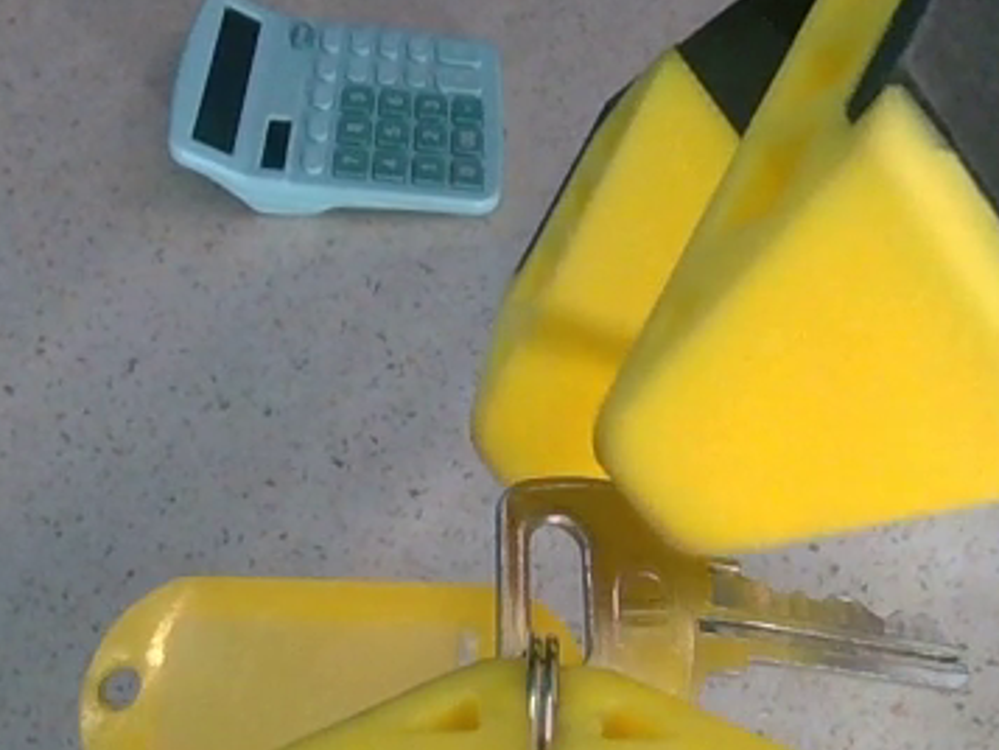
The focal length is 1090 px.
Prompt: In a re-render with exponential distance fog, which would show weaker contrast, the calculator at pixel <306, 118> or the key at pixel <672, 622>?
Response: The calculator.

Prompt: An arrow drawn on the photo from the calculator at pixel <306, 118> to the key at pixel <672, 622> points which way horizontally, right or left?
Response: Right.

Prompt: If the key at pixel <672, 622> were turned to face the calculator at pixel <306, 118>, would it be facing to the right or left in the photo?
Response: Left.

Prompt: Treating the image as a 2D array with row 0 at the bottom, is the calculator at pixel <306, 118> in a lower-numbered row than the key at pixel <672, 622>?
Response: No.

